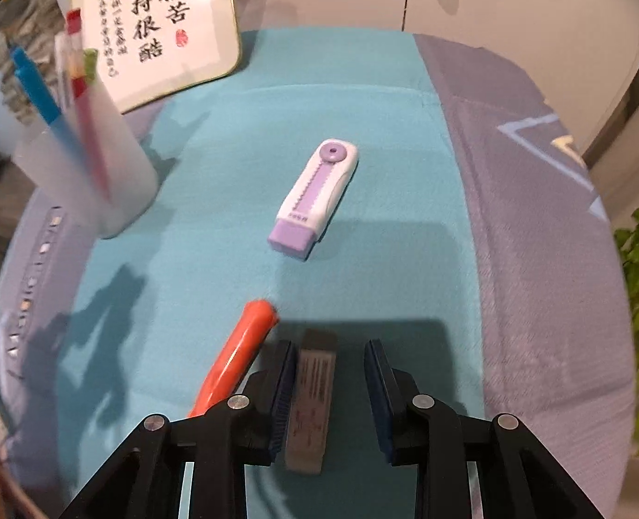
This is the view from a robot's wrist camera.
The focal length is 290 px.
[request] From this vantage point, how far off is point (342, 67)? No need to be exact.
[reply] Close to 0.22 m.
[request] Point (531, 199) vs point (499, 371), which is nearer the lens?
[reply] The nearer one is point (499, 371).
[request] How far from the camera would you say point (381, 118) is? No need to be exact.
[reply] Roughly 0.19 m from the viewpoint.
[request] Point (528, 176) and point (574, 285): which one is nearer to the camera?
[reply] Point (574, 285).
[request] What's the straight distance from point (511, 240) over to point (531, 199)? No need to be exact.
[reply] roughly 0.05 m
